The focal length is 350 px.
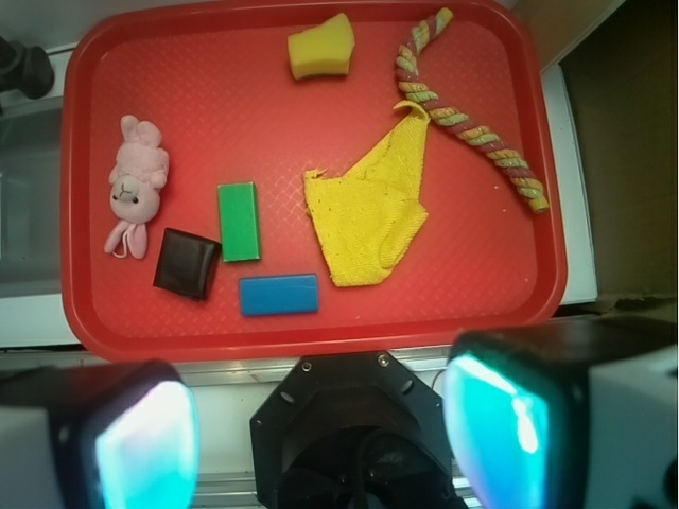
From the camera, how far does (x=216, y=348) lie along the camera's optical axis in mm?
283

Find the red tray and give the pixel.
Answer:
(105, 319)

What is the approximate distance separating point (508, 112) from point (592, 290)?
0.181 meters

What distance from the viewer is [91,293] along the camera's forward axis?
29.6cm

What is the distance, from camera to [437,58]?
313 millimetres

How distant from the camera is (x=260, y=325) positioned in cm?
29.8

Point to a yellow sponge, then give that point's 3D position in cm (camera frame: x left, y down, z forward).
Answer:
(320, 51), at (0.1, -17.7, 29.1)

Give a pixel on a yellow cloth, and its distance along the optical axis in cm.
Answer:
(370, 208), 29.5 cm

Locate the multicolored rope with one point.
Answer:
(466, 119)

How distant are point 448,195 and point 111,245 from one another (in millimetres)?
293

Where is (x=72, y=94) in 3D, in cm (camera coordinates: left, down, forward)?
(22.4, -14.8, 29.4)

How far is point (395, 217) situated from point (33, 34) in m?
0.391

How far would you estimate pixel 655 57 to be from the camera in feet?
0.719

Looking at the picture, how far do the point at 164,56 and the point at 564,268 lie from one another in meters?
0.404

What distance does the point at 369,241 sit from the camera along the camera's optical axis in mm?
294

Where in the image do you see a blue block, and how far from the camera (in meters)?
[278,294], 0.288 meters

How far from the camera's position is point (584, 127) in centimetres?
30.5

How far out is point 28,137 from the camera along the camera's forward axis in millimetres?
311

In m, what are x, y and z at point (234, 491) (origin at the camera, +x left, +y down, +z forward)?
(0.075, 0.199, 0.288)

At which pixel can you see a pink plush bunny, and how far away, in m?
(135, 182), 0.279 m
